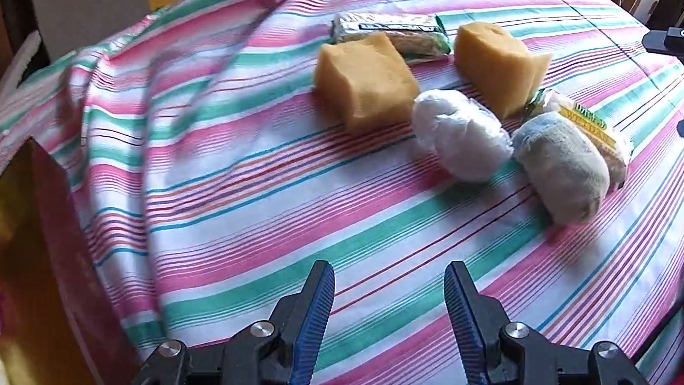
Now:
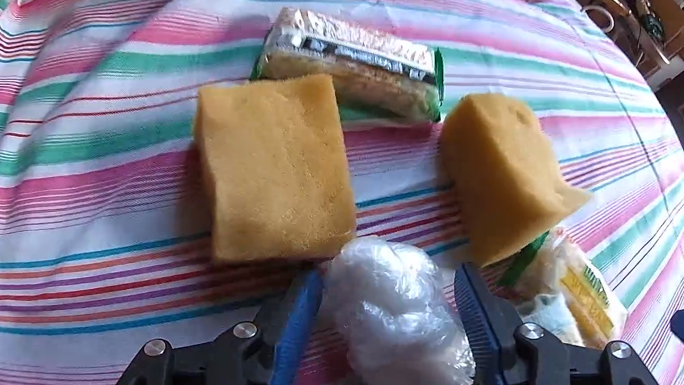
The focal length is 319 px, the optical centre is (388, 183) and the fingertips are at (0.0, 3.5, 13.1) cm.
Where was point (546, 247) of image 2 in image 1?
[543, 100]
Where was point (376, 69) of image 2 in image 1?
[404, 30]
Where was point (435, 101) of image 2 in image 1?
[444, 40]
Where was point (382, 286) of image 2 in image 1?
[444, 105]
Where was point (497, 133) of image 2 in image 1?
[481, 36]
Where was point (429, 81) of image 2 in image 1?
[437, 30]
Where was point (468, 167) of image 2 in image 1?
[471, 61]
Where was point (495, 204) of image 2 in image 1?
[494, 72]
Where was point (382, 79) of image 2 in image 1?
[410, 34]
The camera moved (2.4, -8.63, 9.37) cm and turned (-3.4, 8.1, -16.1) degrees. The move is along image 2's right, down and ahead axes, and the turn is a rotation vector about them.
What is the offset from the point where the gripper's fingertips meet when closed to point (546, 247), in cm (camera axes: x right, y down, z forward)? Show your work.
Same point in image 1: (543, 100)
Lens distortion: too large to triangulate
Depth ≈ 15.7 cm
Right of the camera ≈ 8.7 cm
Down from the camera ≈ 3.5 cm
From the fingertips = (right, down, depth) - fingertips = (8.7, 3.5, 15.7) - (0.0, 3.5, 13.1) = (8.7, 0.0, 2.6) cm
Would the fingertips close on that exact spot? no
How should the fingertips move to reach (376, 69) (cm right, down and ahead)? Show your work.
Same point in image 1: (404, 30)
Lens distortion: too large to triangulate
Depth ≈ 16.1 cm
Right of the camera ≈ -0.6 cm
Down from the camera ≈ -6.1 cm
From the fingertips = (right, down, depth) - fingertips = (-0.6, -6.1, 16.1) - (0.0, 3.5, 13.1) = (-0.6, -9.6, 3.0) cm
Would the fingertips close on that exact spot? no
